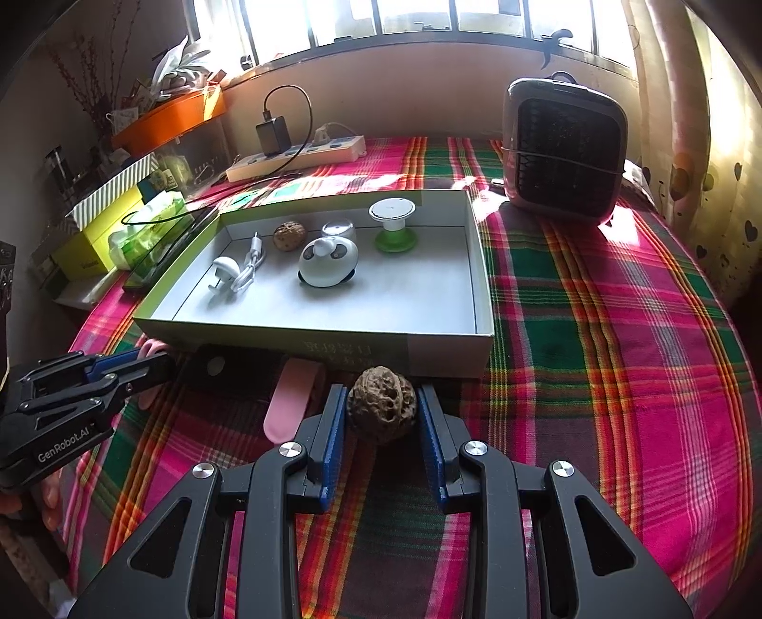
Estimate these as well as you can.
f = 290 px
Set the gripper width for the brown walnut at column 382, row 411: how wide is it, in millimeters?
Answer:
28 mm.
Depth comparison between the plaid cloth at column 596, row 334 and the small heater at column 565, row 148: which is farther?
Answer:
The small heater.
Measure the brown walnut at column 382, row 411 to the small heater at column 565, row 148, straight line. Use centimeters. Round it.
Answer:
24 cm.
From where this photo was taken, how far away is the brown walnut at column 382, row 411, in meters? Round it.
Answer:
0.10 m.
